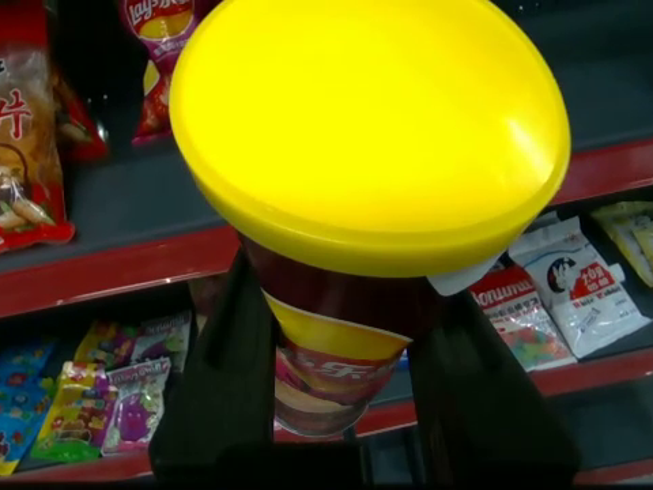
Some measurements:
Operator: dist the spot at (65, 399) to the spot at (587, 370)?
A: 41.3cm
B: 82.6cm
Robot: B: 82.6cm
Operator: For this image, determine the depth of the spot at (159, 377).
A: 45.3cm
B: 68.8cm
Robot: B: 68.8cm
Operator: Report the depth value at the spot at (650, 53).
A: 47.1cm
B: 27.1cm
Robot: A: 47.1cm
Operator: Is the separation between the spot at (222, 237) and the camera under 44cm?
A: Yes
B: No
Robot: A: Yes
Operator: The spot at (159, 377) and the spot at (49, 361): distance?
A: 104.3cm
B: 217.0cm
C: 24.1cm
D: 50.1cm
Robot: C: 24.1cm
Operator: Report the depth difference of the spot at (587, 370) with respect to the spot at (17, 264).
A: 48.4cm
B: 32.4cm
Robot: B: 32.4cm
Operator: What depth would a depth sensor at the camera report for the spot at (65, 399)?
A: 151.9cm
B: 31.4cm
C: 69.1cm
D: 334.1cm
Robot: C: 69.1cm
